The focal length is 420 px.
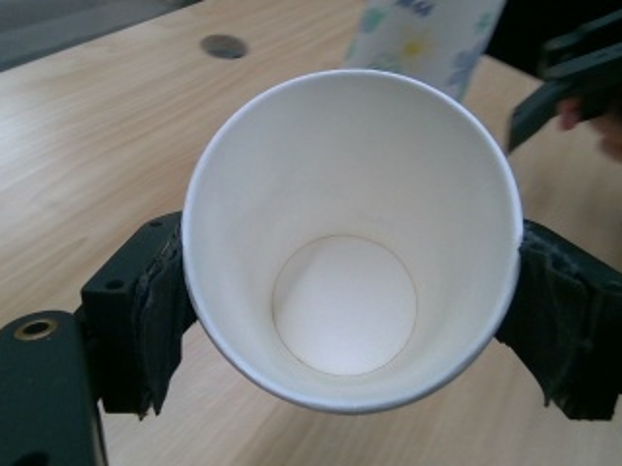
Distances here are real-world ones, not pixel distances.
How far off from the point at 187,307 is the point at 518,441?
0.721 ft

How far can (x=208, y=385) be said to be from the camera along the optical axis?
0.216 meters

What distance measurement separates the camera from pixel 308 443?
20.8 cm

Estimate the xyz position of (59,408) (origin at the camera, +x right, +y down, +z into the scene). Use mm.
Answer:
(-31, 22, 51)

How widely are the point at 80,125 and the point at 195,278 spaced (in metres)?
0.292

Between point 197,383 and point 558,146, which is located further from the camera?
point 558,146

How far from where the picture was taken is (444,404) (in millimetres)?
236

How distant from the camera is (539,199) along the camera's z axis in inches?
14.65

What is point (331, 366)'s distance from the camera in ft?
0.405

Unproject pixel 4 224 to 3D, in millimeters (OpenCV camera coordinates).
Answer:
(-188, -5, 249)

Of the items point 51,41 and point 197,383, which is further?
point 51,41

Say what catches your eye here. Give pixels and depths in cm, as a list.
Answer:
- cup (348, 237): 14.7 cm

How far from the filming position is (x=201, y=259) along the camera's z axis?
9.0 centimetres

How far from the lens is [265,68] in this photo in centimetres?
41.9

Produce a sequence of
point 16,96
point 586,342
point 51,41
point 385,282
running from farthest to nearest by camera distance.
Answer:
point 51,41, point 16,96, point 385,282, point 586,342

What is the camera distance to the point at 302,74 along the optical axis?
1.394ft

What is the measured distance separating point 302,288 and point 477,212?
6.3cm

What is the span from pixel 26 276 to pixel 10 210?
0.054 metres
